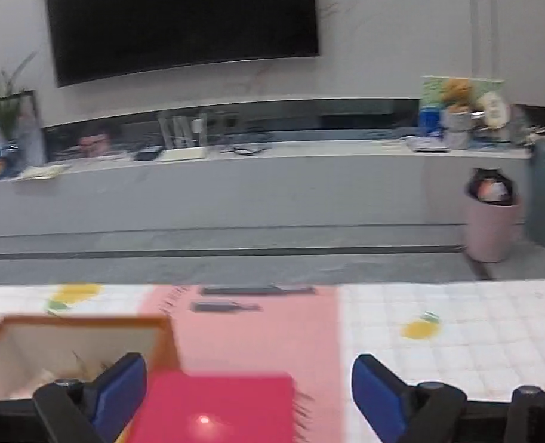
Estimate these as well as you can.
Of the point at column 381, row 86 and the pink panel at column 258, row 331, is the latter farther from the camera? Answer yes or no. No.
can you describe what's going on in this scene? two dark gripper fingers with blue pads reach in over a table with a light cover, where a shiny red object, an open box and a couple of dark pen-like items sit. behind it there's a long white ledge with assorted items under a wall-mounted screen, and a pink bin stands on the grey floor.
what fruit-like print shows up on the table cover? yellow lemons with green leaves
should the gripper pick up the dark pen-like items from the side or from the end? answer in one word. side
